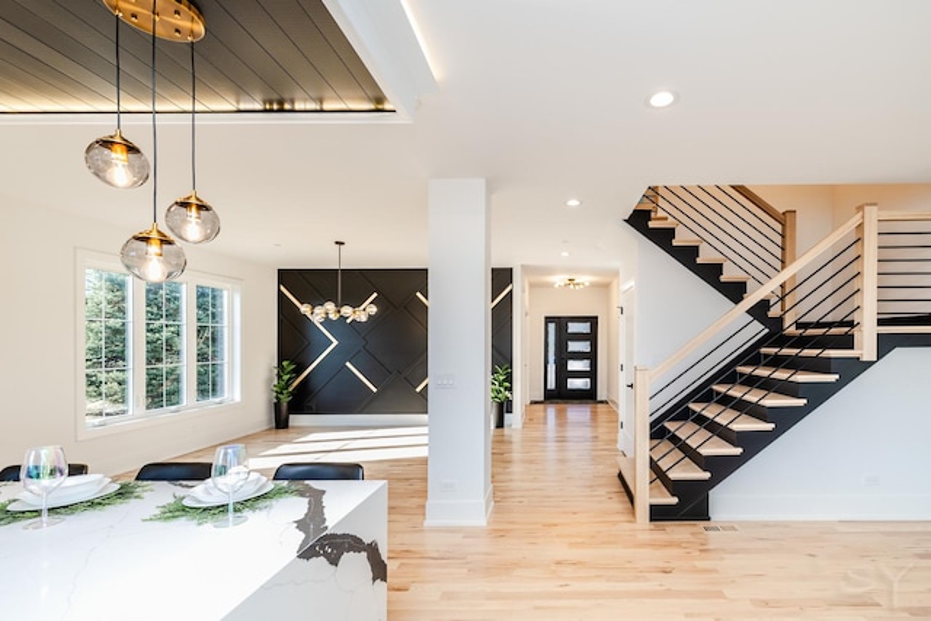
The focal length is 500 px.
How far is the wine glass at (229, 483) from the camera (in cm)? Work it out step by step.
Endpoints: (231, 444), (231, 527)
Actual span ≈ 30.4 cm
Span in pixels = 527 - 444 = 83 px
Distance from the camera = focal length · actual span / span in pixels = 500 · 30.4 / 83 = 183.1 cm
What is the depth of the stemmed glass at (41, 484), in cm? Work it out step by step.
Endpoints: (41, 447), (51, 525)
Actual span ≈ 26.7 cm
Span in pixels = √((51 - 41)² + (525 - 447)²) = 79 px
Distance from the camera = focal length · actual span / span in pixels = 500 · 26.7 / 79 = 169.0 cm
